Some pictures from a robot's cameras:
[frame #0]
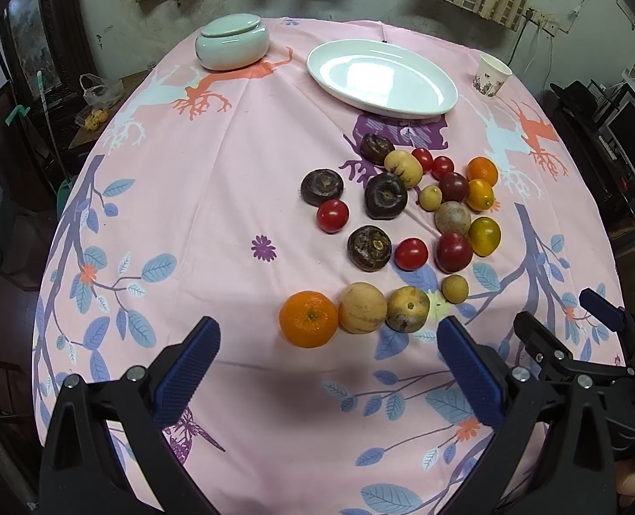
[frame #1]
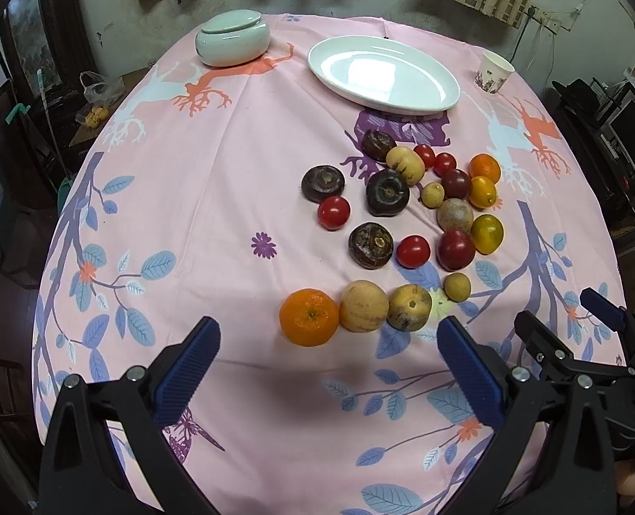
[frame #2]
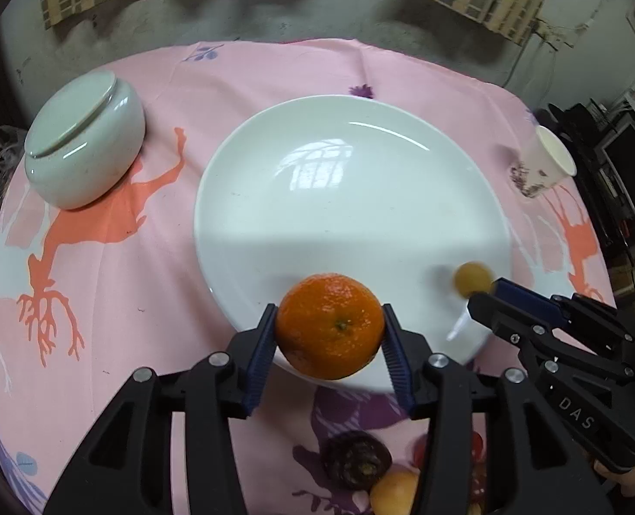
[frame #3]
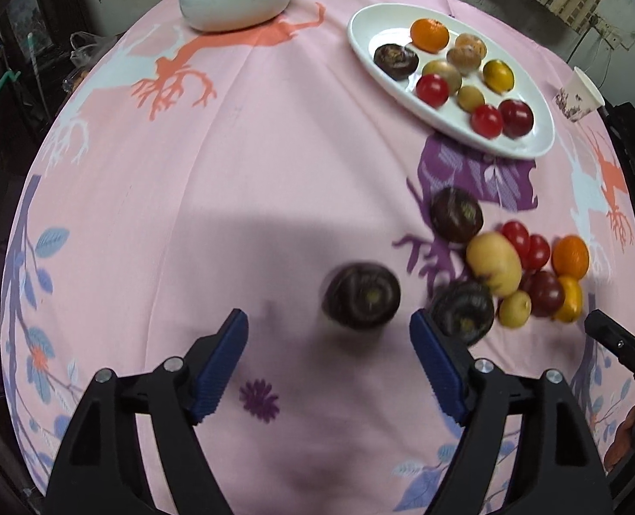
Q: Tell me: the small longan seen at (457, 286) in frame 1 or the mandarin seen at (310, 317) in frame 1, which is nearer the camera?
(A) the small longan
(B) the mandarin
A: B
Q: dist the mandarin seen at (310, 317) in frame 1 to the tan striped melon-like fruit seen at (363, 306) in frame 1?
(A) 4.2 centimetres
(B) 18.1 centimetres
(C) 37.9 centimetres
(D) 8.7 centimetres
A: A
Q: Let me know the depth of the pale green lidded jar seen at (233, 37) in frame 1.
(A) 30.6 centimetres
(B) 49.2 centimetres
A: A
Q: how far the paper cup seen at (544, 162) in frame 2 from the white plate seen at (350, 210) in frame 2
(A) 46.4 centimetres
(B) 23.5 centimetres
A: B
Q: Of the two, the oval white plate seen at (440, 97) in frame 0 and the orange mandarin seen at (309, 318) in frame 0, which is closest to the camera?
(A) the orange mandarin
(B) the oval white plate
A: A
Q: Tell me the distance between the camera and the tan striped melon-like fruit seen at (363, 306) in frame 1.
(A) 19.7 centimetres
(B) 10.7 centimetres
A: A
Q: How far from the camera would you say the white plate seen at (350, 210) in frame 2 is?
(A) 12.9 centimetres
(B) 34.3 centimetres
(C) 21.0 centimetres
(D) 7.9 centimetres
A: C
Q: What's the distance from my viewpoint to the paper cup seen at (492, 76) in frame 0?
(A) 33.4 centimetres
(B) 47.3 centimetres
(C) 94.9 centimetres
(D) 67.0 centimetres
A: A
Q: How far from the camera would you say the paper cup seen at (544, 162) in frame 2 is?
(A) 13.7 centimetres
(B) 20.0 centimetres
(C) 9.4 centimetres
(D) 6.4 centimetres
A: B
